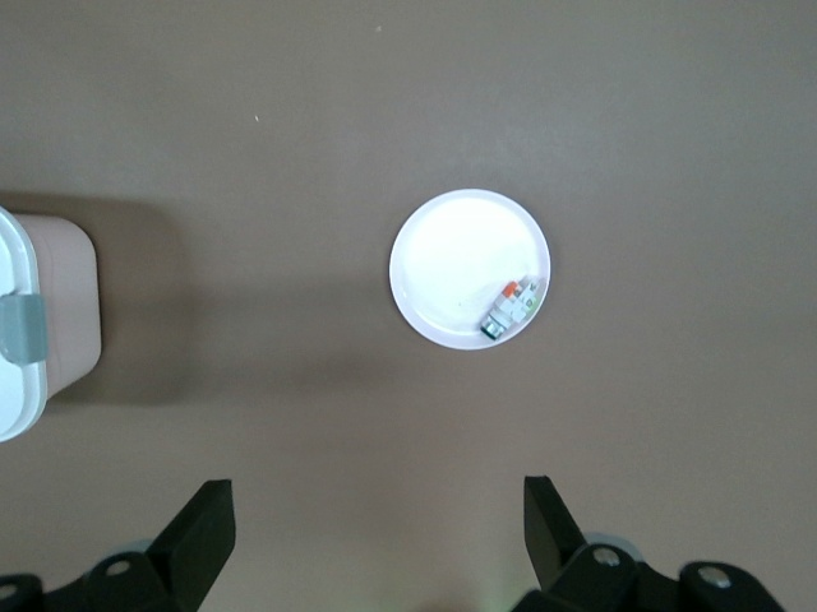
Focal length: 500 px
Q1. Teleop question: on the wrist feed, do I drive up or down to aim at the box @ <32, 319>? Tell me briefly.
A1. Up, as the camera sees it.

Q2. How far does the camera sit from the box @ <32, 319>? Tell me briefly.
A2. Roughly 0.451 m.

